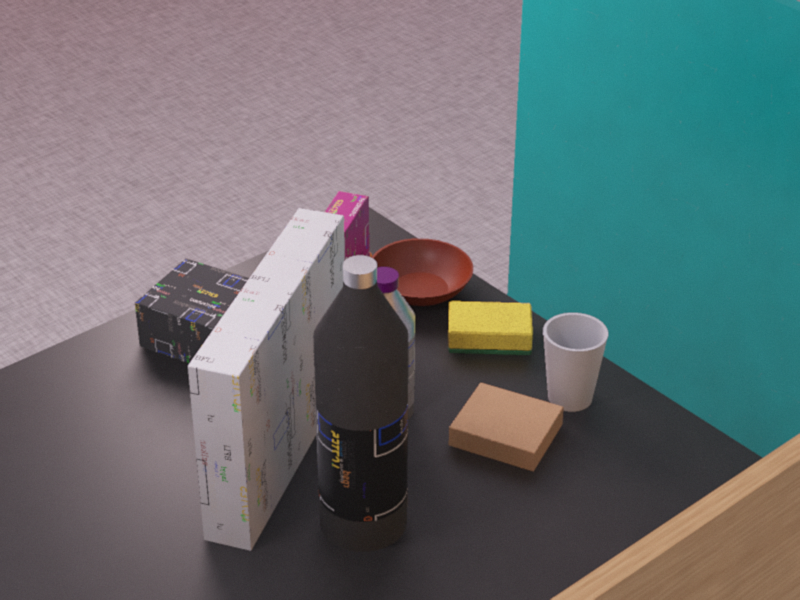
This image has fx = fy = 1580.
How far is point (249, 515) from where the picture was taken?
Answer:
1.53 metres.
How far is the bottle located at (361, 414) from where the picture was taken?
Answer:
1.45 metres.
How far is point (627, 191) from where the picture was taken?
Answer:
2.09 metres.
